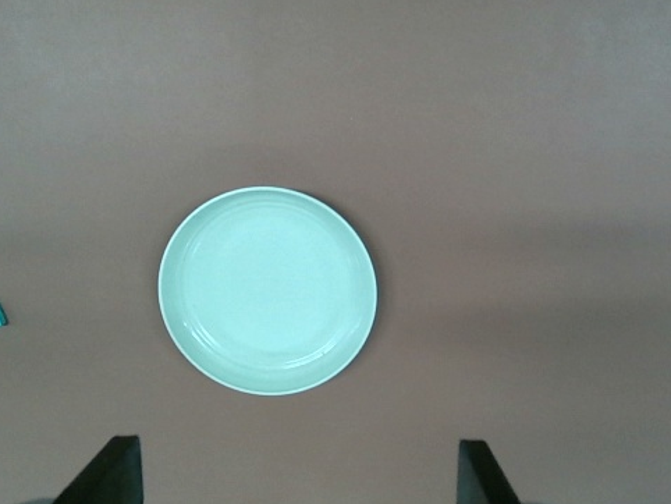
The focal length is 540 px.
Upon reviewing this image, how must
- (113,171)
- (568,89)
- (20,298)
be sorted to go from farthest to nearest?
(20,298) → (113,171) → (568,89)

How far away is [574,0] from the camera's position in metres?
0.45

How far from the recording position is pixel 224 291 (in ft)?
1.67

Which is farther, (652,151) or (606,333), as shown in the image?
(606,333)

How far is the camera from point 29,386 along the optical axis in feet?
1.80

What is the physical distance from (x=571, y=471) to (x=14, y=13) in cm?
68.0

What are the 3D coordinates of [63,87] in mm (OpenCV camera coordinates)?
(-241, -146, 477)

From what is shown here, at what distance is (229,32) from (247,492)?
1.490ft

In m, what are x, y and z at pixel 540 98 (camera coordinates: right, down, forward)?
(0.178, -0.133, 0.464)

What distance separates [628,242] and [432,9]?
0.27 meters

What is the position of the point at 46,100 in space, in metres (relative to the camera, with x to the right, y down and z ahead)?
(-0.258, -0.135, 0.481)

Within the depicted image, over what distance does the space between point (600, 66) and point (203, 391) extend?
47.5cm

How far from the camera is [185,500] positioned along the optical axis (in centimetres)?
57.2

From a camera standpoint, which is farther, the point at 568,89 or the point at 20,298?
the point at 20,298

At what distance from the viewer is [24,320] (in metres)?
0.53

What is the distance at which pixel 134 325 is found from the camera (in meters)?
0.53

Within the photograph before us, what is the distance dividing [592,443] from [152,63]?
555 millimetres

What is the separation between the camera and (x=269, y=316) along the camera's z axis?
0.52 metres

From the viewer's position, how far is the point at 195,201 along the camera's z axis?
19.56 inches

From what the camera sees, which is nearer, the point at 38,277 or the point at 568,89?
the point at 568,89

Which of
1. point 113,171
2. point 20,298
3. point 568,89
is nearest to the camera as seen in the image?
point 568,89

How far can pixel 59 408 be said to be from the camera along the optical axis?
0.55 meters

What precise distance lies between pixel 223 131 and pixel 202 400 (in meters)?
0.27
